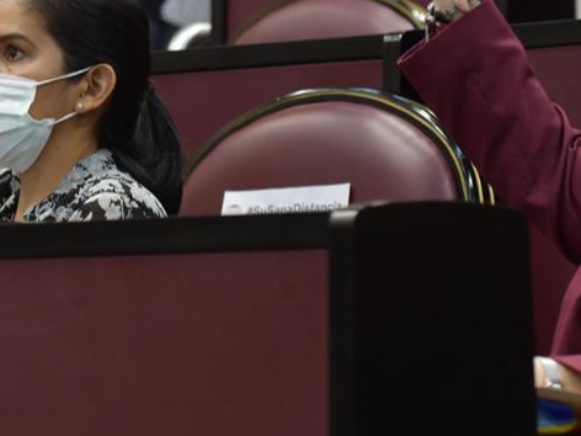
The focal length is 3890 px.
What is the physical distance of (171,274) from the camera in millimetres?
3085

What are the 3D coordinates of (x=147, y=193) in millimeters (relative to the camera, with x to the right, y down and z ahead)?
(-174, -29, 4719)

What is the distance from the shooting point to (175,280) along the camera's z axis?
308cm

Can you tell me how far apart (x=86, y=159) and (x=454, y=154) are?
2.41 ft

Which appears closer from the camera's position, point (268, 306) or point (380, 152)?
point (268, 306)

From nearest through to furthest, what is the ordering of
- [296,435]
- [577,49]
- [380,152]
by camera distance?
1. [296,435]
2. [380,152]
3. [577,49]

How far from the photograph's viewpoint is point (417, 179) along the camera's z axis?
13.9ft

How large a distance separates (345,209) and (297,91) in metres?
1.78

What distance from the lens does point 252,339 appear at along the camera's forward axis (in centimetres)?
300

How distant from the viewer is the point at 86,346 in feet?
10.4

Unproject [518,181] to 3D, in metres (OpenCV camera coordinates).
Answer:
(0.26, -0.04, 4.37)

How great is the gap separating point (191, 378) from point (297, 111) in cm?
148

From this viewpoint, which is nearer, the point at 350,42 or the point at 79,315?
the point at 79,315

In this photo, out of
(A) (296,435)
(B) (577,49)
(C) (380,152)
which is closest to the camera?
(A) (296,435)

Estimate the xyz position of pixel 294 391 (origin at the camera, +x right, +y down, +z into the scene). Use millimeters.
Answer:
(3, 131, 2949)

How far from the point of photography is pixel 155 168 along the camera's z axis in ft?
16.1

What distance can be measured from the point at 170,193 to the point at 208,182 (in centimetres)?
31

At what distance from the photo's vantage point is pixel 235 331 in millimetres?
3014

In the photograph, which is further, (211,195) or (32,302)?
(211,195)

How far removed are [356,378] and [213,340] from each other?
0.69ft

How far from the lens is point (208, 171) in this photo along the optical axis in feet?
15.0

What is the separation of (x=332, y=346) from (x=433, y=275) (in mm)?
110

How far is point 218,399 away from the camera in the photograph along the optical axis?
9.93 feet
